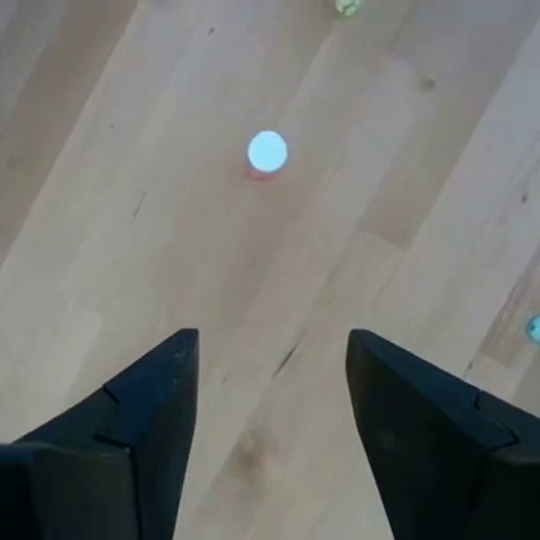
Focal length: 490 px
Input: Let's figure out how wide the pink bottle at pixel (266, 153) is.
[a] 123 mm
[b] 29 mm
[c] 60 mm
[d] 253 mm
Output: [b] 29 mm
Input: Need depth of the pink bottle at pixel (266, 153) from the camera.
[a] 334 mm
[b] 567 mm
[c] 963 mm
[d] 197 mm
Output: [a] 334 mm
